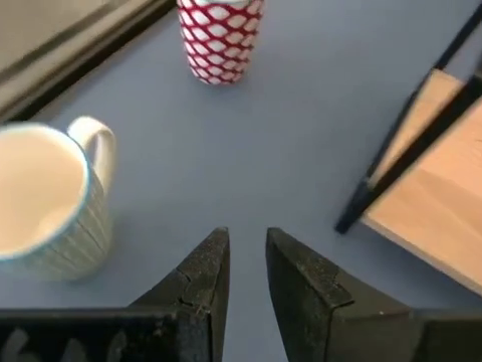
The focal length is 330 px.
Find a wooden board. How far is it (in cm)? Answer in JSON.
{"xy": [455, 212], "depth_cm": 25.3}
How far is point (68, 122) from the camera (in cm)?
33.3
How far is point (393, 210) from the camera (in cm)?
25.2
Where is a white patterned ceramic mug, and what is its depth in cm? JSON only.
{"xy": [18, 215], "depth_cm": 23.6}
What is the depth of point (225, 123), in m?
0.34
